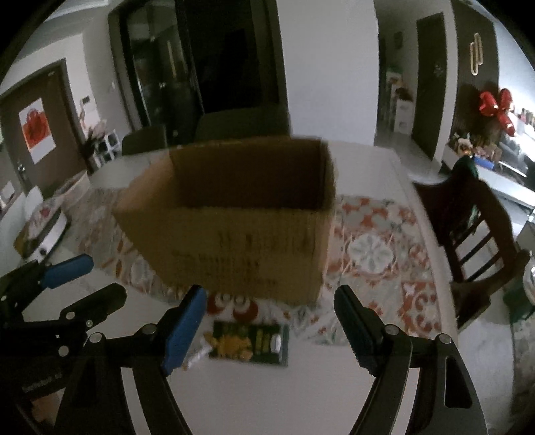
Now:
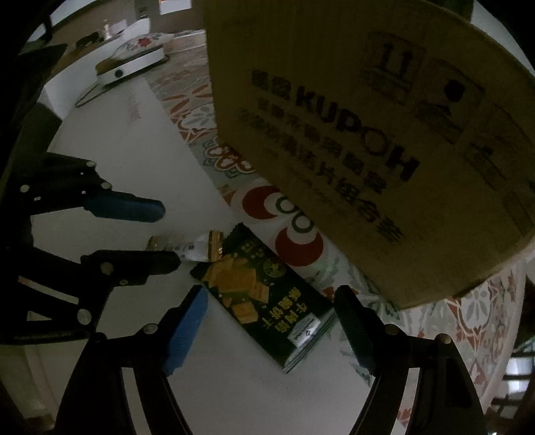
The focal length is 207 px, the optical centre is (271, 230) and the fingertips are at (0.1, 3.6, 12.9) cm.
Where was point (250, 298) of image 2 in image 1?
[243, 348]
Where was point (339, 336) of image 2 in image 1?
[294, 335]
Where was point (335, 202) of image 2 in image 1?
[244, 284]
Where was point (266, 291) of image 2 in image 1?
[247, 340]
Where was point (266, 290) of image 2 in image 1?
[247, 339]
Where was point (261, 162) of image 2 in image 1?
[199, 284]
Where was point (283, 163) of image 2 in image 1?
[211, 280]
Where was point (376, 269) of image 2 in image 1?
[284, 296]
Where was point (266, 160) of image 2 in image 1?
[201, 283]
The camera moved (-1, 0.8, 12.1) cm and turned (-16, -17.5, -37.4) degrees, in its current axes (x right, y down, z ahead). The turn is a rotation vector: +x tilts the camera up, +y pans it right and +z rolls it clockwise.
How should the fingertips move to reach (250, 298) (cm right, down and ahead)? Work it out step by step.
Match in image 1: (243, 348)
Lens distortion: too large to triangulate
Estimated depth ≈ 11.3 cm
Right of the camera ≈ -1.1 cm
Down from the camera ≈ 3.9 cm
From the fingertips = (right, down, depth) − fingertips = (-1.1, 3.9, 11.3) − (0.1, 3.6, 12.9) = (-1.2, 0.3, -1.6) cm
Would the fingertips close on that exact spot? yes
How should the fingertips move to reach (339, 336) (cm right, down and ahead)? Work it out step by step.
Match in image 1: (294, 335)
Lens distortion: significant, but it mostly cancels in the depth
Corrected for the turn = (294, 335) rotated by (16, 17.5, 37.4) degrees = (303, 288)
Disparity in y = 288 − 336 = -48 px
Pixels from centre = 288 − 230 = 58 px
Depth = (focal length × move down − pixels from centre × move ahead) / disparity = (207 × 0.8 − 58 × 12.1) / (-48) = (165.6 − 701.8) / (-48) = -536.2 / (-48) = 11.2 cm
Right of the camera ≈ 4.3 cm
Down from the camera ≈ 6.6 cm
From the fingertips = (right, down, depth) − fingertips = (4.3, 6.6, 11.2) − (0.1, 3.6, 12.9) = (4.2, 3.0, -1.7) cm
Would the fingertips close on that exact spot? no
